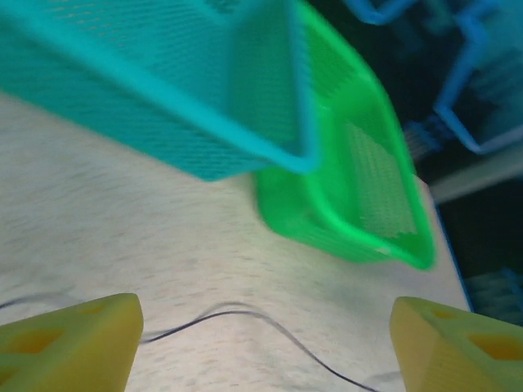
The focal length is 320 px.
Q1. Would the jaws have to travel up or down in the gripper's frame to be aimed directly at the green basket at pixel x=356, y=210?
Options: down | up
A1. down

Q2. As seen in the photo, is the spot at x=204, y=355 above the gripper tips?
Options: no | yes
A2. no

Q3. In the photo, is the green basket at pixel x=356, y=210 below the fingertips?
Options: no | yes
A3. no

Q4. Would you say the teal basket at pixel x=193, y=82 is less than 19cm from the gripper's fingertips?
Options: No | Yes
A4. No

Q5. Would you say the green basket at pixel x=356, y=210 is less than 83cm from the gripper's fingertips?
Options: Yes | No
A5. Yes

